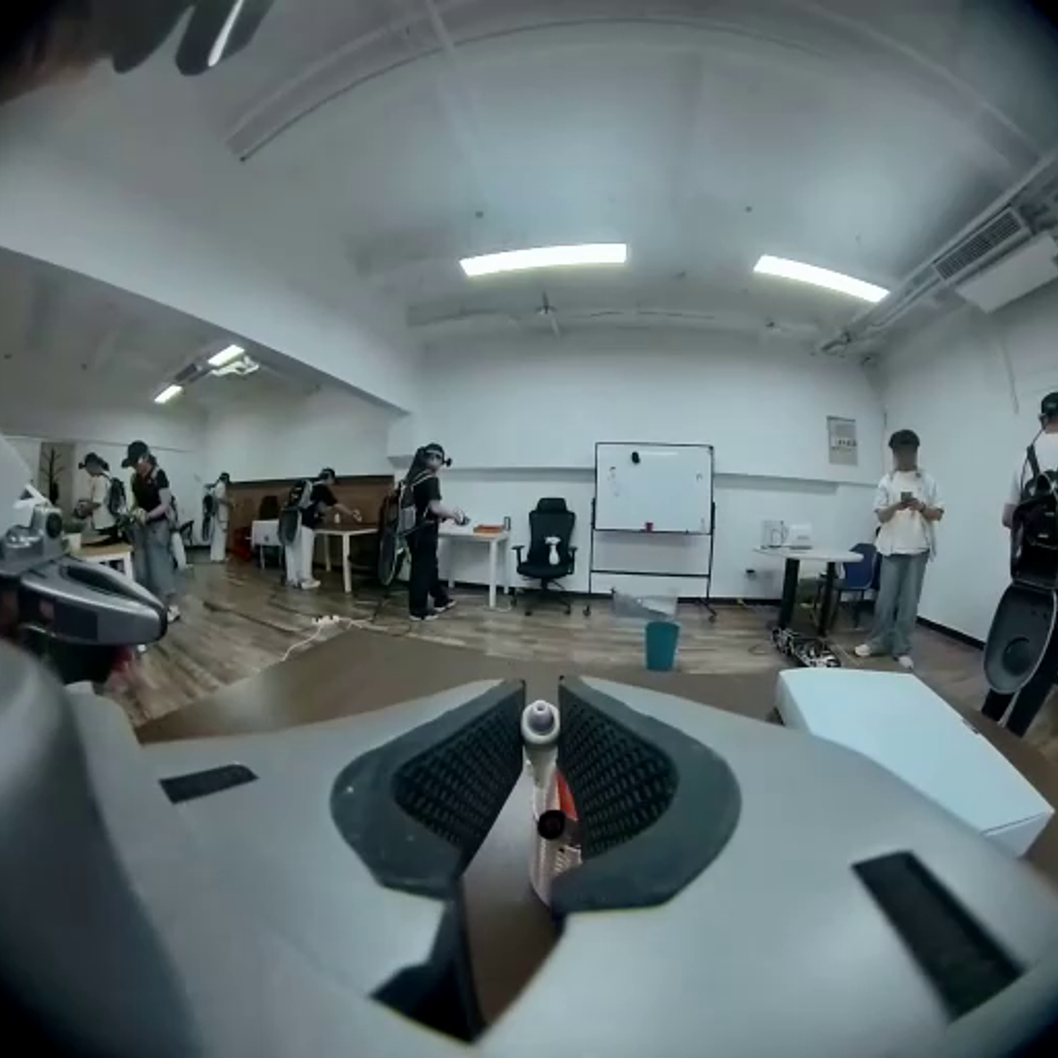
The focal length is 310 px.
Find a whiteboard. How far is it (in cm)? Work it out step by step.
Position in the image: (647, 486)
Edges: (597, 486), (712, 490)
Size in pixels = √((712 − 597)² + (490 − 486)²) = 115 px
True size ≈ 117.4 cm
Depth = focal length × true size ÷ size in pixels = 310 × 117.4 ÷ 115 = 316.5 cm
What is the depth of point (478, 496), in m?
3.545
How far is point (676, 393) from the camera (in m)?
3.066
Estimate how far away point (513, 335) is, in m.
3.314
